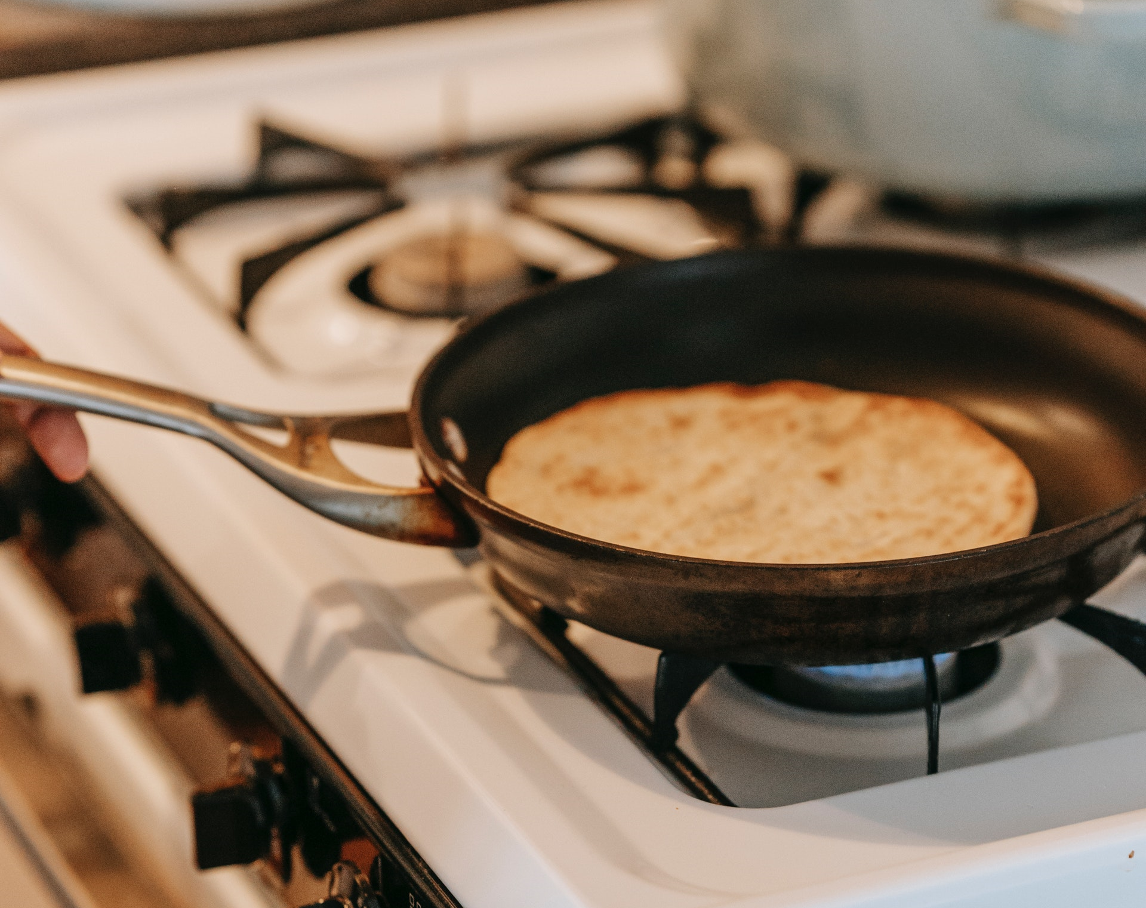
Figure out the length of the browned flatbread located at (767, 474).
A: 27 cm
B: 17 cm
B
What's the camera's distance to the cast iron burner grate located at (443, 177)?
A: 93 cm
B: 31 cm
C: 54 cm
A
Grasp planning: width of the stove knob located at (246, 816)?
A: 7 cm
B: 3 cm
B
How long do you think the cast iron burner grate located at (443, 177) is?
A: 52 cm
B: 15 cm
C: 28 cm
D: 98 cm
C
